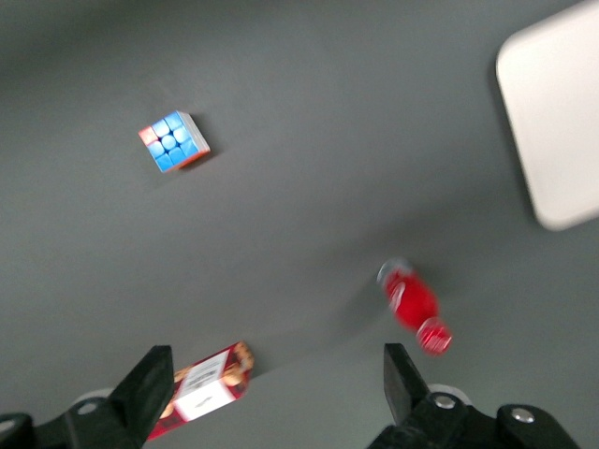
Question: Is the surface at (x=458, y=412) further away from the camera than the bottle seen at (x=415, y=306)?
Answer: No.

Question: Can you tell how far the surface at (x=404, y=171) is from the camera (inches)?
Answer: Approx. 19.9 inches.

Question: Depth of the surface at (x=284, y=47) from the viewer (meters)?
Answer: Approx. 0.466 meters.

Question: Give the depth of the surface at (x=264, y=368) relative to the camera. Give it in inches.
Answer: Approx. 22.9 inches.

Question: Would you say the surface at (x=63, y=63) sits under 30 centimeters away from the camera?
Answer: No.

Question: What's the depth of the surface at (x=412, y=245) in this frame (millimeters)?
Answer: Approx. 531 millimeters.

